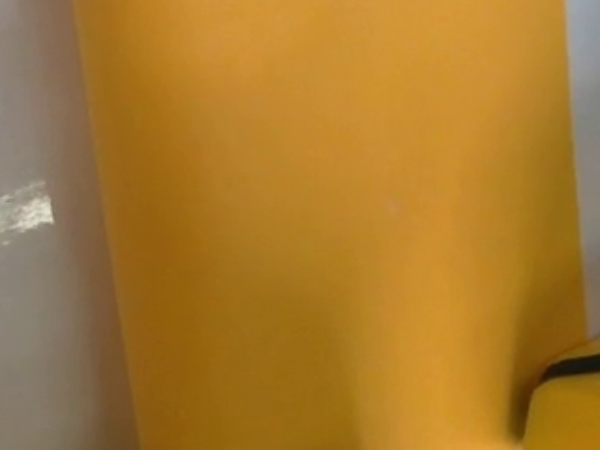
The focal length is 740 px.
Looking through the camera, the spot at pixel column 27, row 366 is about 8 centimeters away.
The range from the camera to the spot at pixel column 546, row 15 is 13 centimeters.
From the look of it, the spot at pixel column 195, row 284 is 8 centimeters from the camera.
